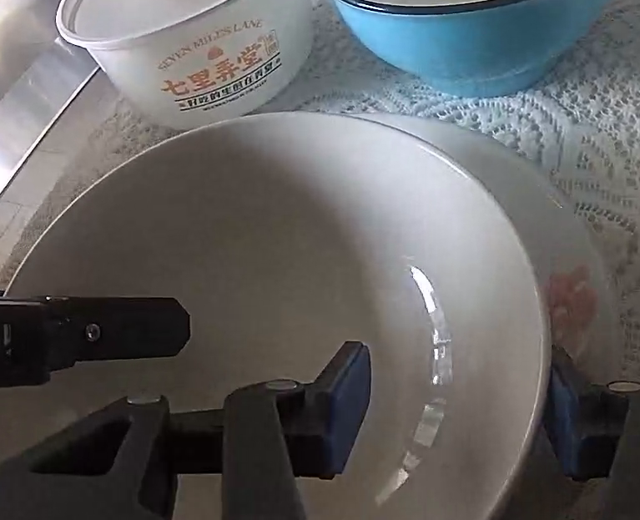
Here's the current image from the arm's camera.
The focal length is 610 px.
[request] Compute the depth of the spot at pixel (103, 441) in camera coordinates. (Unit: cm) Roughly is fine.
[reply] 9 centimeters
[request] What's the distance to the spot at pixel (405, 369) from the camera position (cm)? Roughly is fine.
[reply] 17 centimeters
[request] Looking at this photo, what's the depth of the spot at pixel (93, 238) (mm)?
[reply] 186 millimeters
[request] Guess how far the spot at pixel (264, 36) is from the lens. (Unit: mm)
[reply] 289 millimeters
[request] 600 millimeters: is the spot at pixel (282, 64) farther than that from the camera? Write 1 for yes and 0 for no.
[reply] 0
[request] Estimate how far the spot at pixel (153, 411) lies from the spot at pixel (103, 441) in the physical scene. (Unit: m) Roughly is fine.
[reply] 0.01 meters
